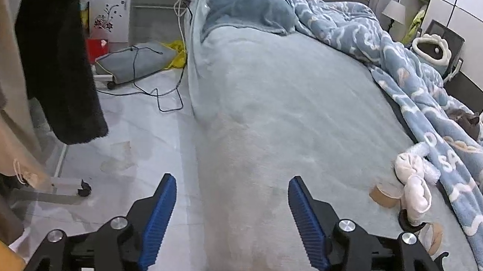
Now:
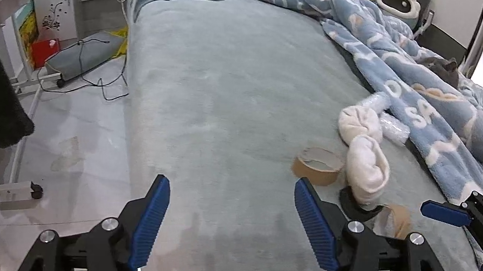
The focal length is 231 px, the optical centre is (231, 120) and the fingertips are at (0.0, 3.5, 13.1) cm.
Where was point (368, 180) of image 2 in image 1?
[420, 204]
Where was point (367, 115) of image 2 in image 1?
[415, 160]
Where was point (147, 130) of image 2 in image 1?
[261, 157]
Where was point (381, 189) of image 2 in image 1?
[425, 212]
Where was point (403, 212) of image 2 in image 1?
[439, 227]
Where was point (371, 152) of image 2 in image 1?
[421, 187]
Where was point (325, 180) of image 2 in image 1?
[391, 203]
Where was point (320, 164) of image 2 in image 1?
[390, 193]
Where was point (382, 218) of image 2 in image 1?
[423, 231]
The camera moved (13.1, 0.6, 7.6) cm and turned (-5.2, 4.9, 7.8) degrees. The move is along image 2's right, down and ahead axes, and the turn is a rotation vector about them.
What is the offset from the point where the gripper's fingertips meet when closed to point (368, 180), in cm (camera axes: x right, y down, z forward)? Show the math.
Match in image 1: (420, 204)
Lens distortion: too large to triangulate
Depth by eye ≈ 18.5 cm
Right of the camera ≈ 13.0 cm
Down from the camera ≈ 5.6 cm
Offset = (right, down, depth) - fingertips = (13.0, 5.6, 18.5) - (0.0, 3.5, 13.1) = (13.0, 2.1, 5.4) cm
Between the fingers? no
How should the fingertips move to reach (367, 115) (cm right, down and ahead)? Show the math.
Match in image 1: (415, 160)
Lens distortion: too large to triangulate
Depth by eye ≈ 27.3 cm
Right of the camera ≈ 18.4 cm
Down from the camera ≈ -0.8 cm
Offset = (right, down, depth) - fingertips = (18.4, -0.8, 27.3) - (0.0, 3.5, 13.1) = (18.4, -4.3, 14.2) cm
Between the fingers? no
